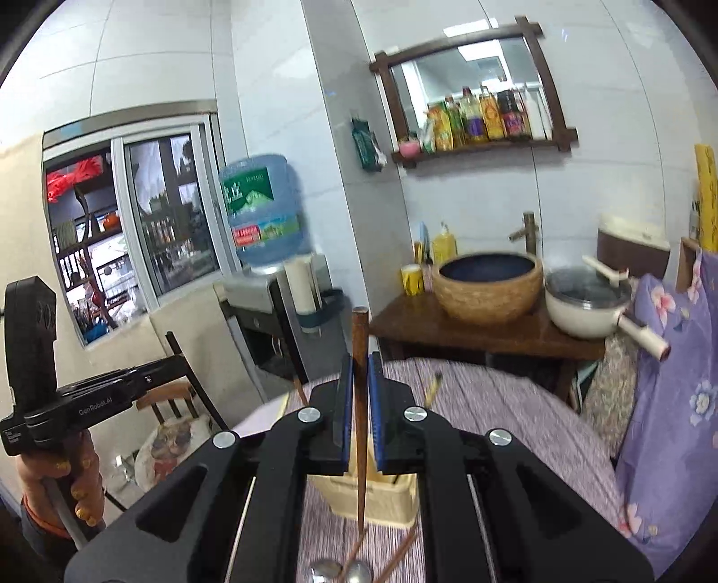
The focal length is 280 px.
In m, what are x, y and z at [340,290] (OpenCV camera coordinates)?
(-0.065, 0.000, 1.016)

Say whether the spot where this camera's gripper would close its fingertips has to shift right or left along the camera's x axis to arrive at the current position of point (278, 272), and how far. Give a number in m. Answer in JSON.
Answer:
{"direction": "left", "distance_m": 0.260}

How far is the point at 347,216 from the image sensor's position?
3.000ft

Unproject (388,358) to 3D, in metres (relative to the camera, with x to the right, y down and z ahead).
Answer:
(0.122, 0.271, 1.073)

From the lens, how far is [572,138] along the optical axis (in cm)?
63.9

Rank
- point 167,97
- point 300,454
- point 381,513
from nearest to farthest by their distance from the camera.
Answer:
1. point 300,454
2. point 381,513
3. point 167,97

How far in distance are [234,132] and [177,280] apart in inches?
27.75

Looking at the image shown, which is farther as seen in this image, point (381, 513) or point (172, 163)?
point (172, 163)

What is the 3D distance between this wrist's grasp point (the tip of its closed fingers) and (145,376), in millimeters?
159

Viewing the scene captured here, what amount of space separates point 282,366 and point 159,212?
82.6cm

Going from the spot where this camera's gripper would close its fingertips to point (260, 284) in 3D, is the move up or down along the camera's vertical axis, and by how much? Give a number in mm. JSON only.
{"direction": "up", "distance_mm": 56}

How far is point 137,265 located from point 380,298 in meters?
0.943

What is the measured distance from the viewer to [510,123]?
0.703 meters

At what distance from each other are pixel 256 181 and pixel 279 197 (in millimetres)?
101

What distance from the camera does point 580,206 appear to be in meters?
0.753

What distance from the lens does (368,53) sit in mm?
946

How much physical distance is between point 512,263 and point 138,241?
137.4 cm

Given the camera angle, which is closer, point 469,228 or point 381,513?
point 381,513

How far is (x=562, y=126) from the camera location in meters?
0.646

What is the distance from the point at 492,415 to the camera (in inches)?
18.06

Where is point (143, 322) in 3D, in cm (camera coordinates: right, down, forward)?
(-77.8, 11.5, 77.3)

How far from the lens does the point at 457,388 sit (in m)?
0.563

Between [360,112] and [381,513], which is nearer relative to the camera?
[381,513]

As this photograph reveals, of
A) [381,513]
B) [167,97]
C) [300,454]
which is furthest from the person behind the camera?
[167,97]

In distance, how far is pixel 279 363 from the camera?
1126 millimetres

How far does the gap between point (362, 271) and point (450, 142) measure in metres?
0.594

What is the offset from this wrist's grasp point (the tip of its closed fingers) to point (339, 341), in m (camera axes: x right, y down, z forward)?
(-0.077, 0.179, 1.011)
